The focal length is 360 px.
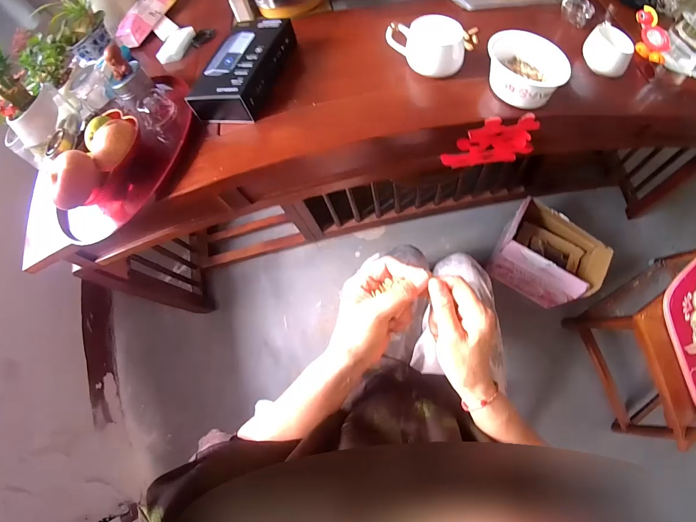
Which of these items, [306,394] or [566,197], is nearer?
[306,394]

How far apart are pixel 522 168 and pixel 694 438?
2.986ft

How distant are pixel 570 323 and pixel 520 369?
0.224m

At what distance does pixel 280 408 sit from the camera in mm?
379

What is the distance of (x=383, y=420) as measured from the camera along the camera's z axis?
14.12 inches

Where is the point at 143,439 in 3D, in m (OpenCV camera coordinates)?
(-0.771, 0.614, 1.040)

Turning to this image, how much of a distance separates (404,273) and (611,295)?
3.399 feet

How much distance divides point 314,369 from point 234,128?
0.359 metres

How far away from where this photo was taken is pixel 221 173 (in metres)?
0.468

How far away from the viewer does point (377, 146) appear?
0.589 m

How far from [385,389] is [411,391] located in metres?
0.032

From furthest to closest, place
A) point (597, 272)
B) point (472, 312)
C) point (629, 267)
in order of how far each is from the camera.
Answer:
1. point (629, 267)
2. point (597, 272)
3. point (472, 312)

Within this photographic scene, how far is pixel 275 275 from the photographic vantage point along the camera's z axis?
3.898ft

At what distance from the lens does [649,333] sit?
0.582m

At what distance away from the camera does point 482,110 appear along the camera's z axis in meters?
0.486

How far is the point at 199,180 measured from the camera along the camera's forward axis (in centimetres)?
47.4

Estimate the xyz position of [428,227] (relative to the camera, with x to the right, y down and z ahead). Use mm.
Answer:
(259, -109, 1145)

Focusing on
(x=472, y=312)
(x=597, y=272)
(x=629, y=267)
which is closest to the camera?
(x=472, y=312)

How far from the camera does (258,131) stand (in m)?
0.481

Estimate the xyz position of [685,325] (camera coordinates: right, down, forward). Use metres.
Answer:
(0.771, 0.134, 0.549)

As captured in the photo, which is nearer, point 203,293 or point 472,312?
point 472,312

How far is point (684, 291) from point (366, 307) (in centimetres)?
79.7

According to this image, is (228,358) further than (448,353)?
Yes
